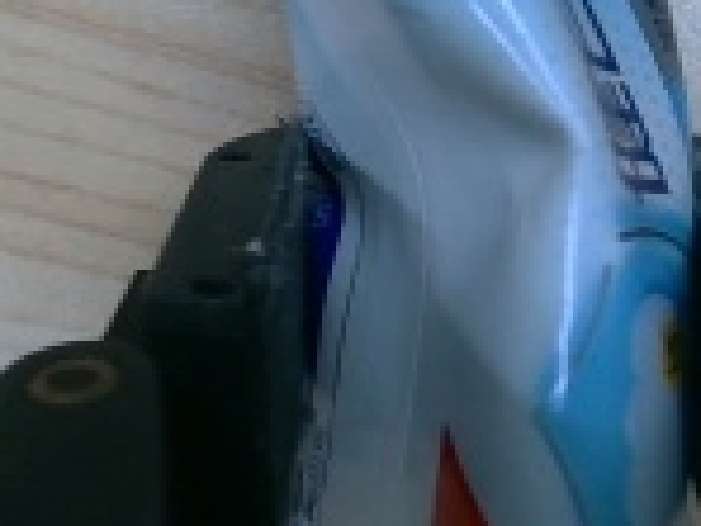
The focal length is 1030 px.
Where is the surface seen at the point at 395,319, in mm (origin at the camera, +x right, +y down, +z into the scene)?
(3, 4, 76)

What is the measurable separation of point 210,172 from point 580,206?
1.34 inches

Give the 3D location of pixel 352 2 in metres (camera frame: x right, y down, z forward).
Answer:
(0.000, -0.019, 0.074)

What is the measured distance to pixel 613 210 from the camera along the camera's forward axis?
6.8 cm

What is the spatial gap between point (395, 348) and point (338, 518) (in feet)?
0.05

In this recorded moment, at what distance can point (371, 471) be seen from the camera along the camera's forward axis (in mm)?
77

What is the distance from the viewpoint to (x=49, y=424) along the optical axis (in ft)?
0.21

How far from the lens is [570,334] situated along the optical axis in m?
0.07

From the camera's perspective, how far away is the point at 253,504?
0.251 ft

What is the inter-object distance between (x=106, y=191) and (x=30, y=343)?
0.061 ft

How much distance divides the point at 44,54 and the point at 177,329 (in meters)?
0.06

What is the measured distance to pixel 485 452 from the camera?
0.07 m

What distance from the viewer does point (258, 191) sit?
0.08 m

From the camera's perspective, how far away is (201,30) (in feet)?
0.37

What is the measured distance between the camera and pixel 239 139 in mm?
110

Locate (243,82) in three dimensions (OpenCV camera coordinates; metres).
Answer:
(-0.012, -0.020, 0.114)

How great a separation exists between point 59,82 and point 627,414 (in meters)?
0.07
